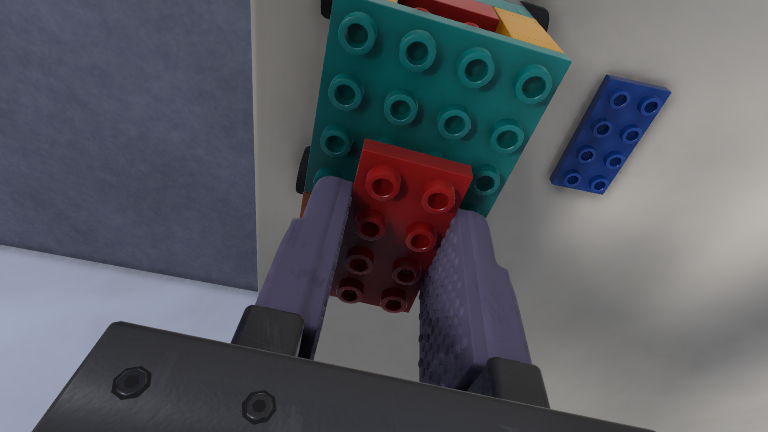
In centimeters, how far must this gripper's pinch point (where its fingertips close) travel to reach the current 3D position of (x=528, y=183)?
14.1

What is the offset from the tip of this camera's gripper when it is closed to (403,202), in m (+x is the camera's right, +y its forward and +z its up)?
(0.004, -0.014, 0.011)

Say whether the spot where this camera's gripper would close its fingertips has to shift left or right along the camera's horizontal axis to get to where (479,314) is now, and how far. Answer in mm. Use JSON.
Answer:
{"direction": "right", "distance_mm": 20}

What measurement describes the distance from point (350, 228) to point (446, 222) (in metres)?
0.03

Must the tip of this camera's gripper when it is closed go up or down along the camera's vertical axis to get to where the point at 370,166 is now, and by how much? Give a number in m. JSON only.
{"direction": "up", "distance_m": 0.021}

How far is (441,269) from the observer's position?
121mm

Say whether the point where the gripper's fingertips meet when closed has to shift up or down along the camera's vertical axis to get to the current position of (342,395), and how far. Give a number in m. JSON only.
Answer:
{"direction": "down", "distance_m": 0.020}

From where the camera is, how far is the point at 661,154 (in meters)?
0.22

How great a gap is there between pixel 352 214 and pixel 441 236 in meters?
0.03

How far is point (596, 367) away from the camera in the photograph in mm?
355

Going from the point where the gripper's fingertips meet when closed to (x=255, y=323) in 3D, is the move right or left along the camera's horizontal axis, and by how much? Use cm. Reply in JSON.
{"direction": "left", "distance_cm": 2.5}

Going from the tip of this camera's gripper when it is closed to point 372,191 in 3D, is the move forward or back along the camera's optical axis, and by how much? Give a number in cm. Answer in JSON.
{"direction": "back", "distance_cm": 2.1}

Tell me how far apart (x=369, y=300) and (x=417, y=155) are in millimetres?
61

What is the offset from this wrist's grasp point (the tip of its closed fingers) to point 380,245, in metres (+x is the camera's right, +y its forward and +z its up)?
(-0.003, -0.002, -0.002)

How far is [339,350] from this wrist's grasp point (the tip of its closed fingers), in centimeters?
27.2

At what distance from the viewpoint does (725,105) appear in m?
0.20

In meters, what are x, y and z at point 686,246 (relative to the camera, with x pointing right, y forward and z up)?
(0.198, 0.261, -0.020)

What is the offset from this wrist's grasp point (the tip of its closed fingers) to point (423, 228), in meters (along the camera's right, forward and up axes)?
(0.010, -0.012, 0.004)

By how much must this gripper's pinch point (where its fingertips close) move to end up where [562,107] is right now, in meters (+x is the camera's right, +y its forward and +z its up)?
(0.092, 0.079, 0.065)

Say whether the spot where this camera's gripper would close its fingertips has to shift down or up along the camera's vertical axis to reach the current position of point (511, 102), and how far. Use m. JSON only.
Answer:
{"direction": "up", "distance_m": 0.039}
